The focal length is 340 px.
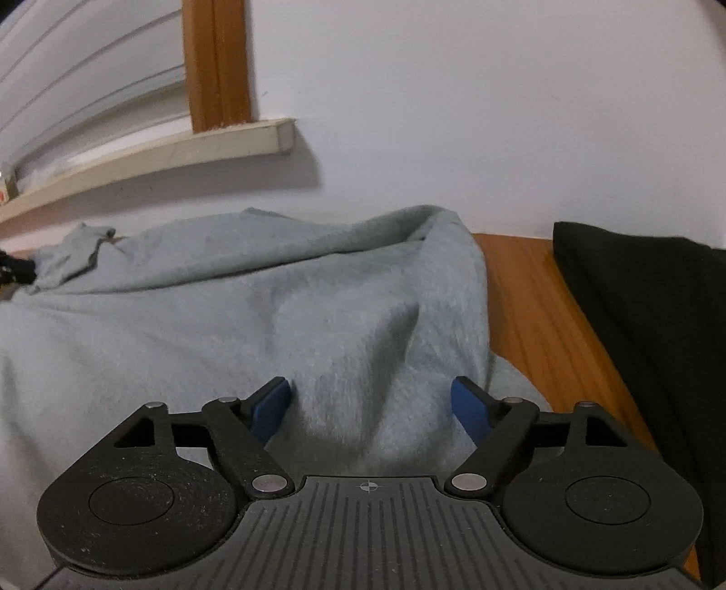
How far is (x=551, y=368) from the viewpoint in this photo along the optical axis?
0.167 metres

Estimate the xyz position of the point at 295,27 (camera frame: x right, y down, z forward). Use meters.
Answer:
(-0.064, -0.241, 0.205)

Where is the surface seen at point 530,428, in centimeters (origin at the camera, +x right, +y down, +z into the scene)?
(4.2, 3.1, 7.8)

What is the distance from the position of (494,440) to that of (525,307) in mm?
163

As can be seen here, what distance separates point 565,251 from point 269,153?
26.7 cm

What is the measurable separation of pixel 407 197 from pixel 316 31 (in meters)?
0.177

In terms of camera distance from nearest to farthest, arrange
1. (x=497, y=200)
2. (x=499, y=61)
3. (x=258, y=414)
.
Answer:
(x=258, y=414) → (x=499, y=61) → (x=497, y=200)

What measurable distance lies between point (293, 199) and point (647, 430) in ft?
1.100

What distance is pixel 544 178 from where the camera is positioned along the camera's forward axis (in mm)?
268

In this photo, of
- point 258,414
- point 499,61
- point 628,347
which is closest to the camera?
point 258,414

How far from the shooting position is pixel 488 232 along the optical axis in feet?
1.017

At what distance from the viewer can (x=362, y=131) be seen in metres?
0.265

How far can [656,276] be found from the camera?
19.8 centimetres

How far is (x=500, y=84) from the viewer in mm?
223

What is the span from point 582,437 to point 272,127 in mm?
283

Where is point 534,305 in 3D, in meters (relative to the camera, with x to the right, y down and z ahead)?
(0.114, -0.004, 0.215)

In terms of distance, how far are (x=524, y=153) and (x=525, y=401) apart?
0.254 meters

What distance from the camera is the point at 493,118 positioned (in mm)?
243

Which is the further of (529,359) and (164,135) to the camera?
(164,135)

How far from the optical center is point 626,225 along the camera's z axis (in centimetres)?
27.6

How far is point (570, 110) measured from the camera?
0.224 m

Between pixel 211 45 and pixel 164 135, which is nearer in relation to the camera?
pixel 211 45

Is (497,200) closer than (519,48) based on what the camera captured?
No
